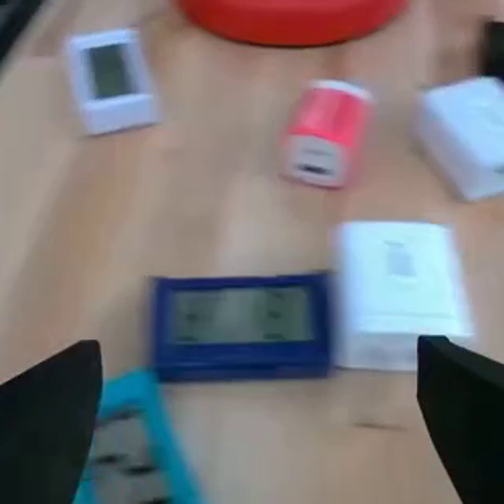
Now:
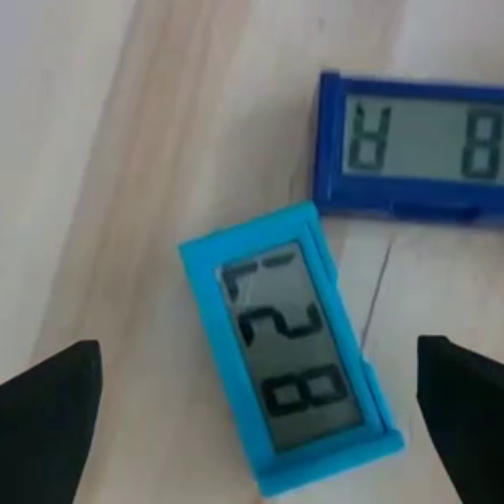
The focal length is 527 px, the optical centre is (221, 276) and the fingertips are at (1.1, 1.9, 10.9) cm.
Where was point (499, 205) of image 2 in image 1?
[294, 354]
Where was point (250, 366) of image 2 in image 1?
[99, 501]
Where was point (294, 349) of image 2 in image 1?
[137, 485]
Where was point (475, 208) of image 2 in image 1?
[277, 359]
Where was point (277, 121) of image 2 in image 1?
[132, 316]
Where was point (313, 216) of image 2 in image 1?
[153, 380]
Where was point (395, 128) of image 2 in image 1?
[211, 310]
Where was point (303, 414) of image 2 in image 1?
out of view
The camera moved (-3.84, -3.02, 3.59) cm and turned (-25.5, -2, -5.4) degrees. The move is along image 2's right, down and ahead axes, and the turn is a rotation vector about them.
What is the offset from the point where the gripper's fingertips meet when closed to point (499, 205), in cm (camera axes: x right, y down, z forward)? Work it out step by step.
Same point in image 1: (294, 354)
Lens distortion: small
Corrected for the turn = (294, 354) rotated by (25.5, 2, 5.4) degrees = (319, 122)
Disparity in x = 319 - 499 = -180 px
Pixels from centre = 319 - 221 = 98 px
Depth = (focal length × move right - pixels from centre × move ahead) / disparity = (527 × (-3.84) - 98 × 3.59) / (-180) = (-2023.68 - 351.82) / (-180) = -2375.5 / (-180) = 13.2 cm
Right of the camera = (x - centre x) × depth / focal length = (499 - 221) × 13.2 / 527 = 7.0 cm
Down from the camera = (y - centre y) × depth / focal length = (205 - 276) × 13.2 / 527 = -1.8 cm
Offset = (right, down, depth) - fingertips = (7.0, -1.8, 13.2) - (1.1, 1.9, 10.9) = (5.9, -3.7, 2.3) cm
Would the fingertips close on that exact spot? no
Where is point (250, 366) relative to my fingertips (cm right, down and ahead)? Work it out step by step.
Same point in image 1: (99, 501)
Lens distortion: small
Corrected for the turn = (99, 501) rotated by (25.5, 2, 5.4) degrees = (119, 243)
Disparity in x = 119 - 250 = -131 px
Pixels from centre = 119 - 221 = -102 px
Depth = (focal length × move right - pixels from centre × move ahead) / disparity = (527 × (-3.84) - (-102) × 3.59) / (-131) = (-2023.68 - (-366.18)) / (-131) = -1657.5 / (-131) = 12.7 cm
Right of the camera = (x - centre x) × depth / focal length = (250 - 221) × 12.7 / 527 = 0.7 cm
Down from the camera = (y - centre y) × depth / focal length = (366 - 276) × 12.7 / 527 = 2.2 cm
Offset = (right, down, depth) - fingertips = (0.7, 2.2, 12.7) - (1.1, 1.9, 10.9) = (-0.4, 0.3, 1.8) cm
Would the fingertips close on that exact spot? maybe
